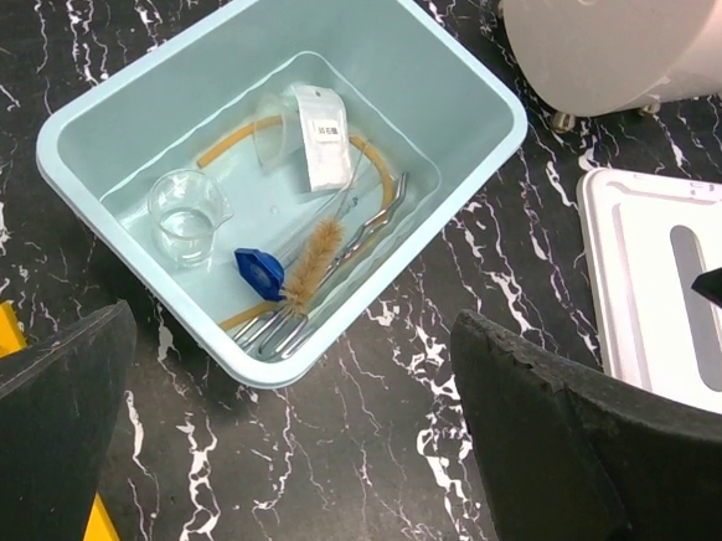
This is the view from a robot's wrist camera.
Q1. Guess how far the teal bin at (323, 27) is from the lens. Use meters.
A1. About 0.470 meters

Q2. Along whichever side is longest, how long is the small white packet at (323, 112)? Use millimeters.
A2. About 94 millimeters

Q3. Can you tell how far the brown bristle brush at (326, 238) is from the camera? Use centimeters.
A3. About 43.7 centimeters

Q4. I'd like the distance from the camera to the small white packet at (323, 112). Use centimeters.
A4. About 48.3 centimeters

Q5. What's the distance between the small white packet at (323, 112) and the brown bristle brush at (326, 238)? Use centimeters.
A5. About 12.4 centimeters

